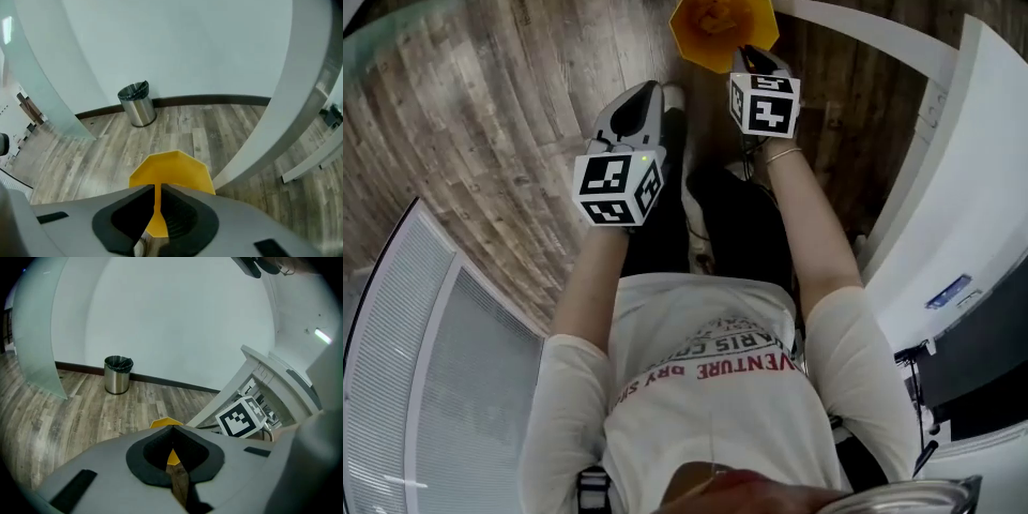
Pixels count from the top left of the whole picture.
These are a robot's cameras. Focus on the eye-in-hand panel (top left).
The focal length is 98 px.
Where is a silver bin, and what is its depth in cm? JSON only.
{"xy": [137, 103], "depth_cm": 66.3}
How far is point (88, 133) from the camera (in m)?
0.77
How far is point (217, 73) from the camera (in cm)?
62.7
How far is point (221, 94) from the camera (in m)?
0.75
